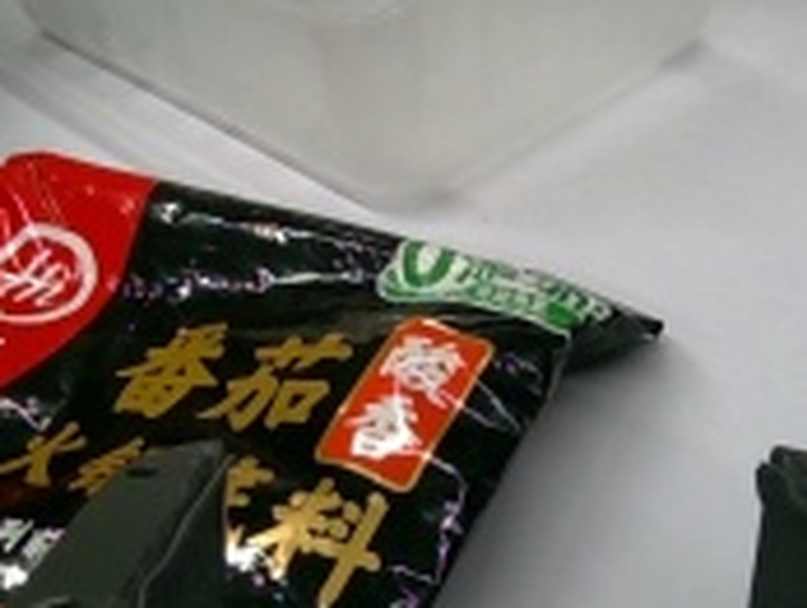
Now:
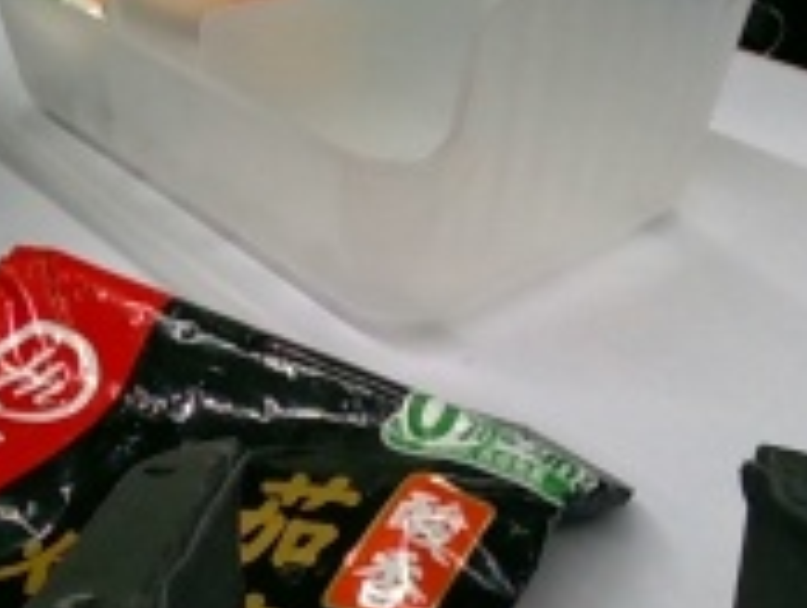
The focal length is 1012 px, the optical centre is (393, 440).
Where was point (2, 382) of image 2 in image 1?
[2, 290]
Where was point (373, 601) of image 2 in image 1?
[366, 449]
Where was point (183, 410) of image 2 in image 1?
[179, 293]
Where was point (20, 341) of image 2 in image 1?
[17, 247]
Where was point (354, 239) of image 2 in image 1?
[346, 102]
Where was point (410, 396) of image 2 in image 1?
[403, 245]
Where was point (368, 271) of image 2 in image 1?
[366, 135]
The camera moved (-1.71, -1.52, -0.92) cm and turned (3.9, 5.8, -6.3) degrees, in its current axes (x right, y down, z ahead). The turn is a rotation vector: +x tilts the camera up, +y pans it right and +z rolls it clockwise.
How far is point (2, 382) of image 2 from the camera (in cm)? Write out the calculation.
Same point in image 1: (2, 290)
Lens distortion: small
Without the rotation = (2, 290) rotated by (-3.9, -5.8, 6.3) degrees = (-100, 305)
Parallax in x = -100 - 2 = -102 px
Pixels from centre = -100 - 393 = -493 px
Depth = (focal length * move right - pixels from centre * move ahead) / parallax = (1012 * (-1.71) - (-493) * (-0.92)) / (-102) = (-1730.52 - 453.56) / (-102) = -2184.08 / (-102) = 21.4 cm
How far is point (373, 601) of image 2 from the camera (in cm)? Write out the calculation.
Same point in image 1: (366, 449)
Lens distortion: small
Without the rotation = (366, 449) rotated by (-3.9, -5.8, 6.3) degrees = (258, 510)
Parallax in x = 258 - 373 = -115 px
Pixels from centre = 258 - 393 = -135 px
Depth = (focal length * move right - pixels from centre * move ahead) / parallax = (1012 * (-1.71) - (-135) * (-0.92)) / (-115) = (-1730.52 - 124.2) / (-115) = -1854.72 / (-115) = 16.1 cm
